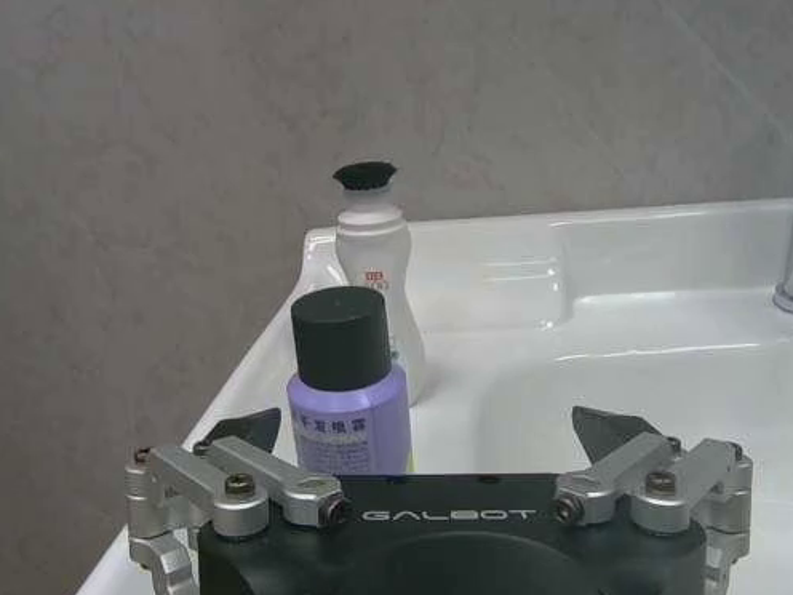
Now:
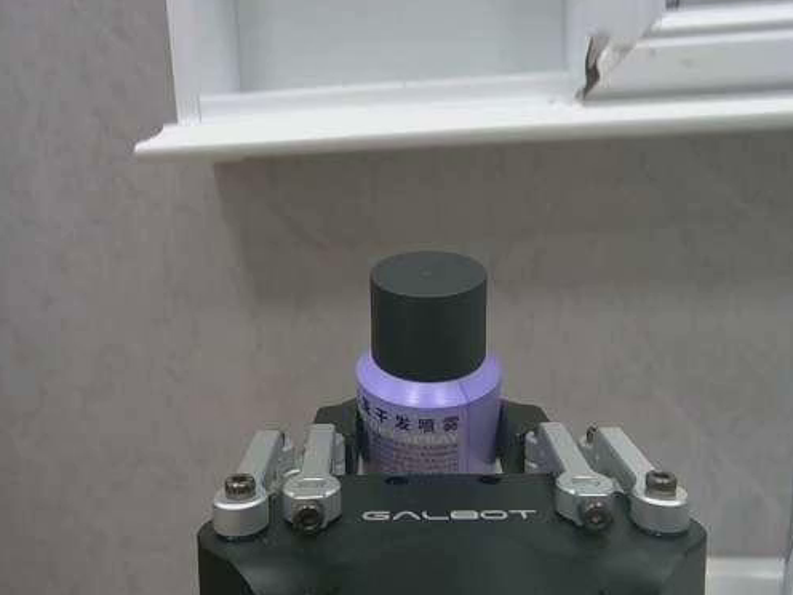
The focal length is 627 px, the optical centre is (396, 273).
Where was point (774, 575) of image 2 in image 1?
[786, 209]
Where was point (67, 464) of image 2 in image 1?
[27, 155]
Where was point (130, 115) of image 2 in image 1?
out of view
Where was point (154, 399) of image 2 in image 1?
[112, 67]
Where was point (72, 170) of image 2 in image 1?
out of view
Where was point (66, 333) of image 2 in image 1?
out of view
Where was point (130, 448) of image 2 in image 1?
[92, 129]
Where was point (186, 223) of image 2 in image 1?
out of view
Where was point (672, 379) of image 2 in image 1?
out of view
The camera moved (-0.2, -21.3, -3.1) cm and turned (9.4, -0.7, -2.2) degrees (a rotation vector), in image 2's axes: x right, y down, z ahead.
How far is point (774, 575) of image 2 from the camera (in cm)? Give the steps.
Match in image 1: (786, 209)
Lens distortion: small
Corrected for the turn = (786, 209) rotated by (-9.4, 0.7, 2.2) degrees = (796, 327)
Shift in y = 327 − 575 = -248 px
Pixels from centre = 327 − 273 = 54 px
Depth = (focal length × move down − pixels from centre × move ahead) ÷ shift = (627 × (-21.3) − 54 × (-3.1)) ÷ (-248) = (-13355.1 − (-167.4)) ÷ (-248) = -13187.7 ÷ (-248) = 53.2 cm
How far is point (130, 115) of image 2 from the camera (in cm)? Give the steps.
Match in image 1: out of view, so can't triangulate
Estimated depth ≈ 54.2 cm
